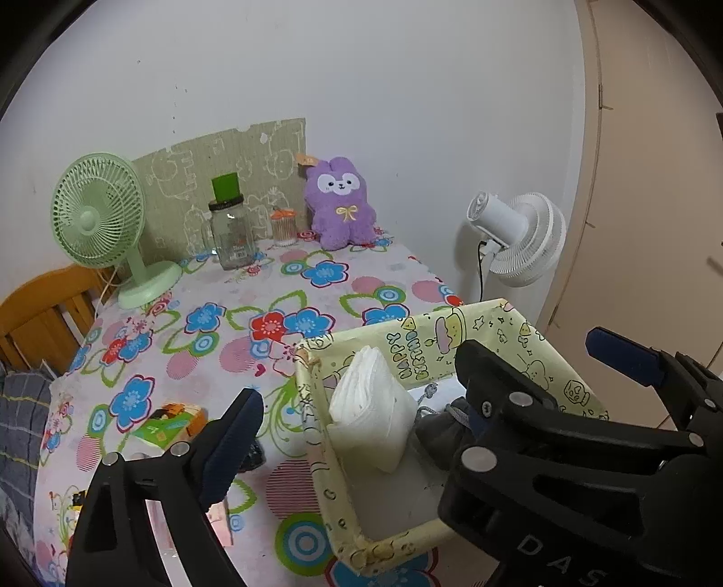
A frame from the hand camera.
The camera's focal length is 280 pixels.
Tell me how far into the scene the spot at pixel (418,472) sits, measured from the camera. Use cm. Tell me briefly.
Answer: Depth: 20.2 centimetres.
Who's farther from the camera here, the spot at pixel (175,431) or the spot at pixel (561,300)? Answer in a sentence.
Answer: The spot at pixel (561,300) is deeper.
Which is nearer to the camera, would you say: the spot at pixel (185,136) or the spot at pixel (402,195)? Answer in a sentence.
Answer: The spot at pixel (185,136) is in front.
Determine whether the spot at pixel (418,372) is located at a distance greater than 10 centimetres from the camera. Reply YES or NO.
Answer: YES.
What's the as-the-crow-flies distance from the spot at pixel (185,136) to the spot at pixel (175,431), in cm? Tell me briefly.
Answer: Roughly 58.6 centimetres in a straight line.
